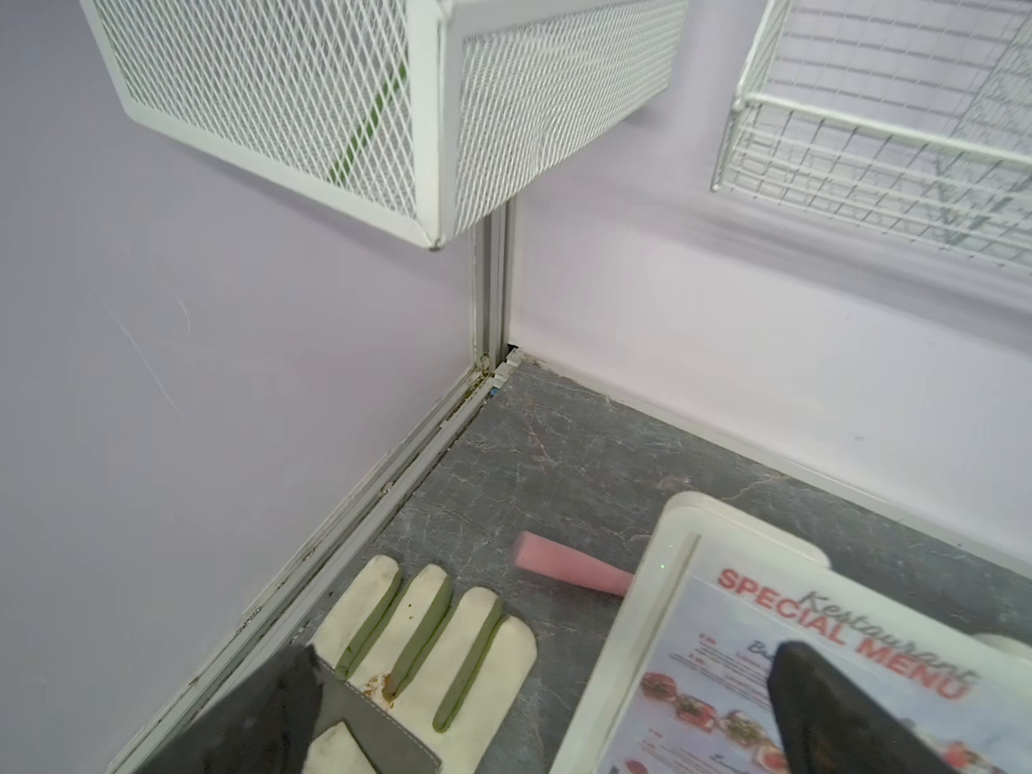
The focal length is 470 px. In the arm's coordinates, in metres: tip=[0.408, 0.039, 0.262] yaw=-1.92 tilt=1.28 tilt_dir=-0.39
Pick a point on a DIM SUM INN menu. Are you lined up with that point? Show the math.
DIM SUM INN menu: pixel (690, 766)
Where the gripper would land if it went straight down: below the image
Gap right in the image ≈ 0.095 m
Gap up in the image ≈ 0.017 m
Image right, in the arm's axes = (cos(yaw), sin(yaw)) = (cos(-1.92), sin(-1.92)) = (-0.342, -0.940)
Image up, in the arm's axes = (-sin(yaw), cos(yaw)) = (0.940, -0.342)
Move = gap right × image right + gap up × image up = 0.095 × (-0.342, -0.940) + 0.017 × (0.940, -0.342) = (-0.017, -0.095) m
Target = tip + move = (0.408, 0.039) + (-0.017, -0.095) = (0.391, -0.056) m
Distance to move = √((-0.017)² + (-0.095)²) = 0.097 m
Lined up (within 0.02 m)? 0.097 ≥ 0.02, so no
